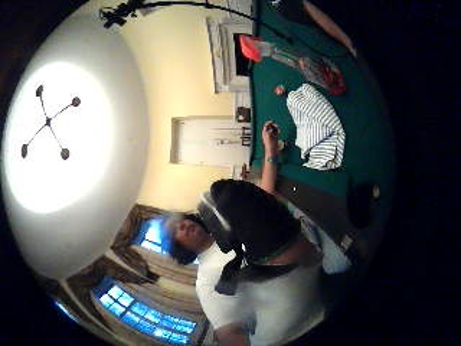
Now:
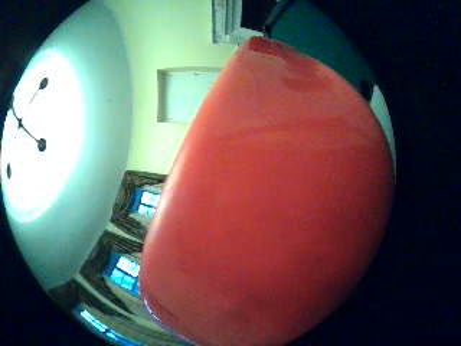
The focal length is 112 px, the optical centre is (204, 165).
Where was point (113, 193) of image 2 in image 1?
[118, 222]
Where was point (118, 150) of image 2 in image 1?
[131, 184]
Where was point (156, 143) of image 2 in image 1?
[166, 181]
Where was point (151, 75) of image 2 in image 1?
[167, 122]
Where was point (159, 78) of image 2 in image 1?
[172, 125]
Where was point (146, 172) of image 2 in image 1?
[154, 207]
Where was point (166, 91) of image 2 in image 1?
[178, 136]
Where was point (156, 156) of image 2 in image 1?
[165, 193]
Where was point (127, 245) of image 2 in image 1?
[123, 274]
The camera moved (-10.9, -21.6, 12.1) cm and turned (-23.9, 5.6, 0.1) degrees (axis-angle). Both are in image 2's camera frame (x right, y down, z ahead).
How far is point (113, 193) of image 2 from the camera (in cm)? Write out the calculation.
In image 1: (118, 222)
Lens distortion: too large to triangulate
Estimated depth ~ 242.9 cm
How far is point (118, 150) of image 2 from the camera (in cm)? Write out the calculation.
In image 1: (131, 184)
Lens distortion: too large to triangulate
Estimated depth ~ 255.9 cm
